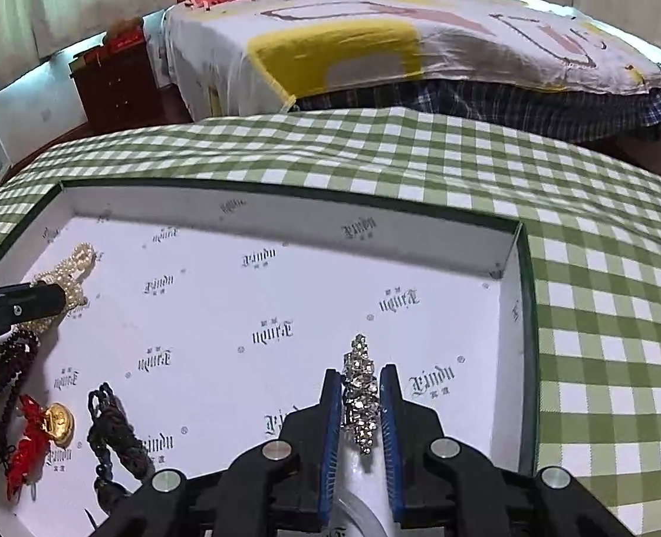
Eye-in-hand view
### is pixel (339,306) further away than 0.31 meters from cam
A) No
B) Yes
A

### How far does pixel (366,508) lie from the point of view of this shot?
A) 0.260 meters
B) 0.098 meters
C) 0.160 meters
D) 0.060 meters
B

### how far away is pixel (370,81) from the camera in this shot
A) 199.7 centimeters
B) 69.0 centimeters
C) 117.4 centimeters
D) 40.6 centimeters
D

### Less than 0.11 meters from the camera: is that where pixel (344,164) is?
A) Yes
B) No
B

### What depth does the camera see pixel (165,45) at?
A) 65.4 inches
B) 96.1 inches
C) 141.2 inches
A

